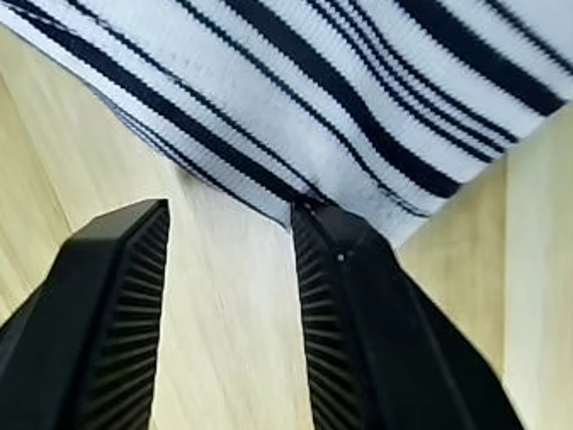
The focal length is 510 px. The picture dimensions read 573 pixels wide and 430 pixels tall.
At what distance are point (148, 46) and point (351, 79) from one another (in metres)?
0.03

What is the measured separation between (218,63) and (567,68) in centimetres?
5.4

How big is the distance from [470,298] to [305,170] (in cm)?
5.0

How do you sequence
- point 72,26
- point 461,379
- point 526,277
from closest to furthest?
point 461,379
point 72,26
point 526,277

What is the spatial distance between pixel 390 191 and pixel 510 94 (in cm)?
2.6

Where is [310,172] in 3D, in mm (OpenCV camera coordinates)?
(4, -8, 96)

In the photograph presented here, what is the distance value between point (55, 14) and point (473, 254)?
91 millimetres

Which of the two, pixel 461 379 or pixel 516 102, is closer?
pixel 461 379

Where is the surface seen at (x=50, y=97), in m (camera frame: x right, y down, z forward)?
(-0.047, -0.023, 0.097)

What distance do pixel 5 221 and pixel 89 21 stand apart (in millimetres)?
62

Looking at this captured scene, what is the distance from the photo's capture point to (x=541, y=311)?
11.8cm

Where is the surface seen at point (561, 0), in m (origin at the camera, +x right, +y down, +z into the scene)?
(0.038, -0.030, 0.073)

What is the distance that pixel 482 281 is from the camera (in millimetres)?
114

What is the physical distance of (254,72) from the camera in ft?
0.28

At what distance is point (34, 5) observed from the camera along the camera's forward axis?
80mm

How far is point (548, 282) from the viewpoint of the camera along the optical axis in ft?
0.37

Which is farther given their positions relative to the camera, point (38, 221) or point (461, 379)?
point (38, 221)

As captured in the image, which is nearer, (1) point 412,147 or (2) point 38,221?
(1) point 412,147

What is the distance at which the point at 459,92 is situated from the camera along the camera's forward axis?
83mm

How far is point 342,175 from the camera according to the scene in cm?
9.6

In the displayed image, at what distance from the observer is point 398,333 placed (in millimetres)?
63

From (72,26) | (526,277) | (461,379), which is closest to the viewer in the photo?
(461,379)

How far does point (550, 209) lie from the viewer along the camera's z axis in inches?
3.95
